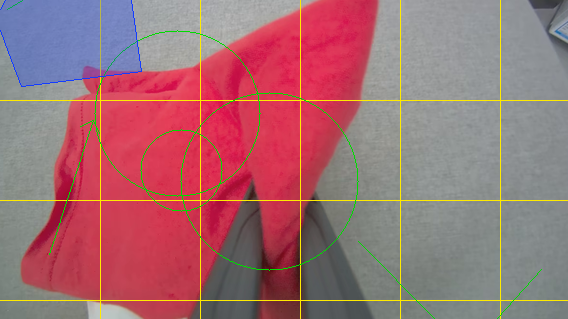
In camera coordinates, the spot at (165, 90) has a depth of 0.162m.
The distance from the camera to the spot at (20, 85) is 0.205m.
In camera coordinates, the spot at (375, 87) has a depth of 0.192m.
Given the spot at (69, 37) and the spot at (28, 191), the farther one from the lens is the spot at (69, 37).
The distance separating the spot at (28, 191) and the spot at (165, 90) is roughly 0.152m.
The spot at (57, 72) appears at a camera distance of 0.206m.
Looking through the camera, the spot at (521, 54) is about 0.201m away.
